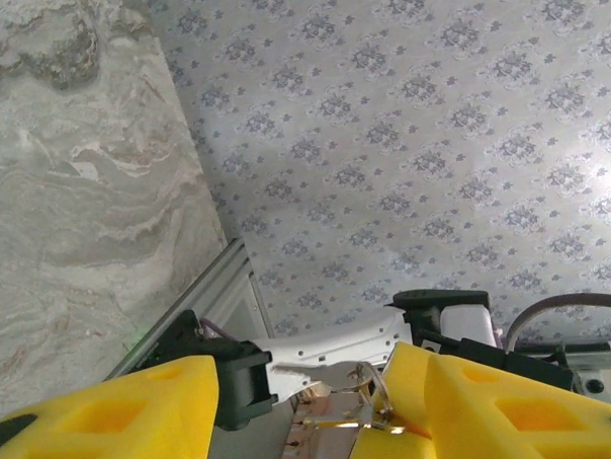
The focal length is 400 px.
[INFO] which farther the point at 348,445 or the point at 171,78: The point at 348,445.
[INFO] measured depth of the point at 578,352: 71.9 centimetres.
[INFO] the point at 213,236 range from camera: 66.3 centimetres.
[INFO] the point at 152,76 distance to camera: 56.2 centimetres.
